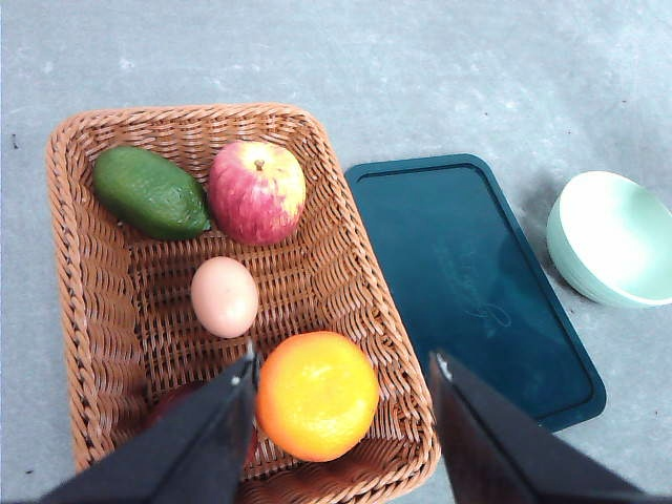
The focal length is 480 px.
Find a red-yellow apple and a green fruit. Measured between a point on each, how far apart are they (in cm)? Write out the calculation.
Red-yellow apple: at (257, 184), depth ≈ 32.5 cm
Green fruit: at (143, 188), depth ≈ 32.1 cm
Offset across the image ≈ 7.6 cm
Depth offset = 32.5 - 32.1 = 0.4 cm
Total distance = sqrt(offset across the image^2 + depth offset^2) = sqrt(7.6^2 + 0.4^2) = 7.6 cm
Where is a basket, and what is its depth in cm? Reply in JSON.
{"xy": [139, 343], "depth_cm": 32.1}
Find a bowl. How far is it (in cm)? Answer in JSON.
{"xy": [610, 228], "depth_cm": 51.5}
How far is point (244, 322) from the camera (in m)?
0.316
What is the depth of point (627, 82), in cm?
65.7
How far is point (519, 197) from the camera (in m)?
0.499
